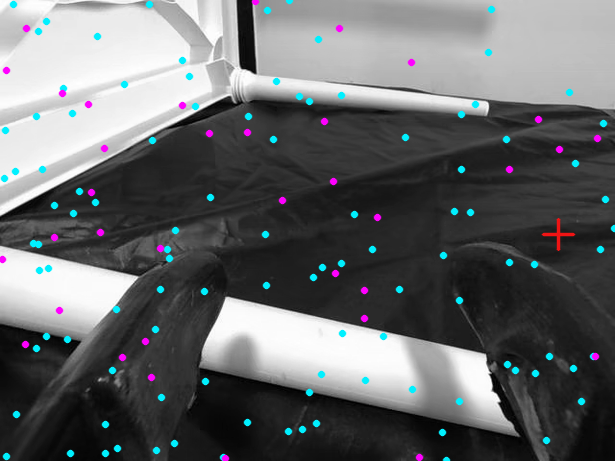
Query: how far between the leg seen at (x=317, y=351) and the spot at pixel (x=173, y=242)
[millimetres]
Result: 135 millimeters
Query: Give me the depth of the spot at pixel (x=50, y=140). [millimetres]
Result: 286 millimeters
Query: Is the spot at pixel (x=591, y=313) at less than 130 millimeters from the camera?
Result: yes
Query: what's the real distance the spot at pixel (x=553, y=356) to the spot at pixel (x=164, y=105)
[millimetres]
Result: 435 millimeters
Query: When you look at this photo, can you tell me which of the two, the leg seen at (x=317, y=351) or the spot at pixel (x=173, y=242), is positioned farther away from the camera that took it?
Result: the spot at pixel (x=173, y=242)
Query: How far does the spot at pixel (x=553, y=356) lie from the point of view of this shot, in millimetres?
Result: 64 millimeters
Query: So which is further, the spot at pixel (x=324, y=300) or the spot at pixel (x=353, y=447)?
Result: the spot at pixel (x=324, y=300)
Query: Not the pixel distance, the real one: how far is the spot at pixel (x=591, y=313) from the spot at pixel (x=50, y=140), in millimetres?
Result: 333 millimeters
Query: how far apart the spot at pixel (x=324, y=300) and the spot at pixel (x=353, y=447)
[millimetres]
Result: 75 millimeters
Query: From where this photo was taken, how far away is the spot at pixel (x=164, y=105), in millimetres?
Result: 422 millimeters
